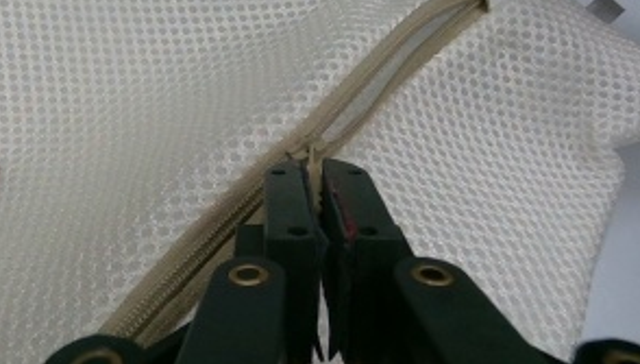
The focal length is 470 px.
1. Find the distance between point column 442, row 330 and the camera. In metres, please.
0.062 metres
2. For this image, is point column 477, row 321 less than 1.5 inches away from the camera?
no
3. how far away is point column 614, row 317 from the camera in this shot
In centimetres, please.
18.0 centimetres
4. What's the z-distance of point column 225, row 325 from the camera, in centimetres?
6.2 centimetres
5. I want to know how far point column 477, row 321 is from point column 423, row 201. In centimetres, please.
9.9 centimetres
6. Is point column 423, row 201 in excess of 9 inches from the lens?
no
